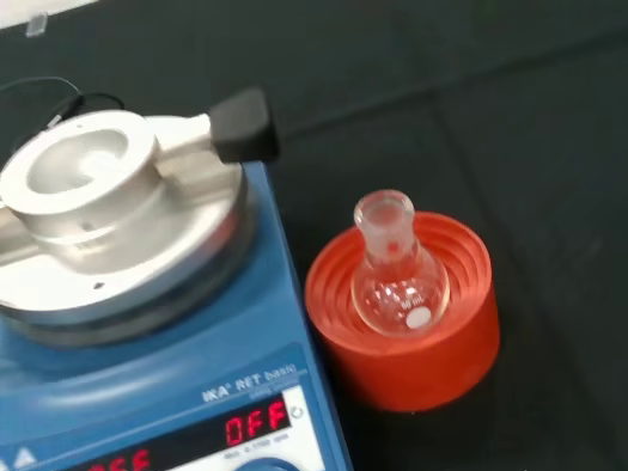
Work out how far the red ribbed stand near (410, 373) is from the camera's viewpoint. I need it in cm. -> about 34.0 cm
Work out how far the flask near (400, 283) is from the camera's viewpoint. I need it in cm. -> about 34.5 cm
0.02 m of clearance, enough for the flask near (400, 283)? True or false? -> false
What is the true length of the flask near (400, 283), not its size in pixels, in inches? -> about 2.7 in
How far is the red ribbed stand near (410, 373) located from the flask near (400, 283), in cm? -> about 4.3 cm
